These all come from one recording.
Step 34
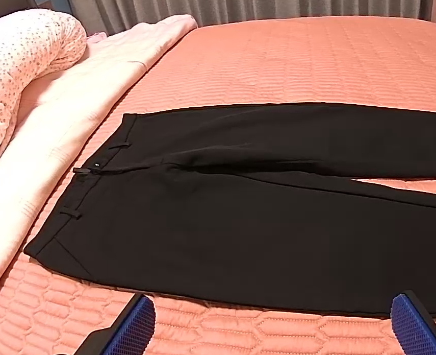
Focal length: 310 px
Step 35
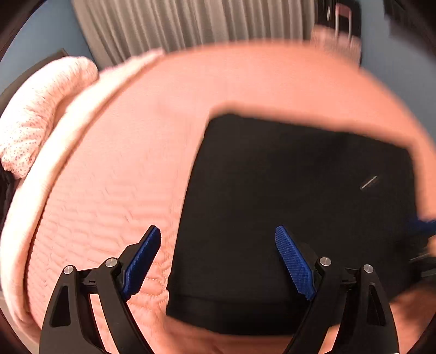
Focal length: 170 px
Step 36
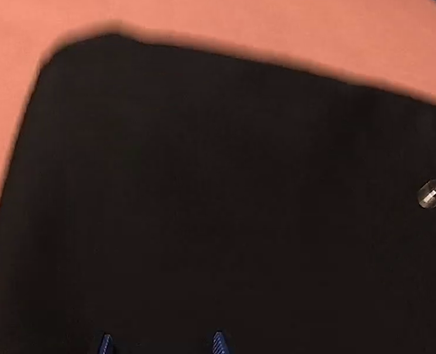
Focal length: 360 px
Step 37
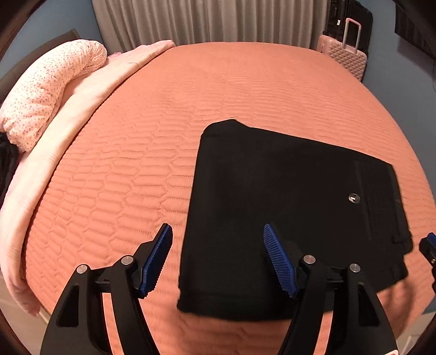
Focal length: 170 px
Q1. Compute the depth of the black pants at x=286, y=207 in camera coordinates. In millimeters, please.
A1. 184 mm

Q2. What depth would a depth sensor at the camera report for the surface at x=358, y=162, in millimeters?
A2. 213 mm

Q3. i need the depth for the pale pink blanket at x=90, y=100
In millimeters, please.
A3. 375 mm

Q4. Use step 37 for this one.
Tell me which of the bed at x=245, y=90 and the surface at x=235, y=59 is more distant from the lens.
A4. the surface at x=235, y=59

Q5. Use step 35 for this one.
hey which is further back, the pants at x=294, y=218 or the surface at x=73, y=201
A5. the surface at x=73, y=201

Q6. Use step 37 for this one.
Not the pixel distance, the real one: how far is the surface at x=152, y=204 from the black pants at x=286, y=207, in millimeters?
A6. 165 mm

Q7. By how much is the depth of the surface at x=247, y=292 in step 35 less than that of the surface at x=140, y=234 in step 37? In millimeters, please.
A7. 71 mm

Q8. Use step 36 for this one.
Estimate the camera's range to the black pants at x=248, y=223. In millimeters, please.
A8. 156 mm

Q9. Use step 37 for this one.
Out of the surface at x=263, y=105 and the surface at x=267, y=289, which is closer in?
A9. the surface at x=267, y=289

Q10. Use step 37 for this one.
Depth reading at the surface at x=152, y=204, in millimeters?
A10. 206 mm

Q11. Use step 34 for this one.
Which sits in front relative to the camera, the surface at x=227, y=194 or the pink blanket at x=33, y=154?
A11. the surface at x=227, y=194

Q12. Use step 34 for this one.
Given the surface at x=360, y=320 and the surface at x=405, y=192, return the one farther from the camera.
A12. the surface at x=405, y=192

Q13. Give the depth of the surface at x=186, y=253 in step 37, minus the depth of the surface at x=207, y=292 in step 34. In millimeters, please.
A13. -162 mm

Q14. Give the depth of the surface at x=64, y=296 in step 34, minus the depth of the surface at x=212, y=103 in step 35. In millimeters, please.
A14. 81 mm

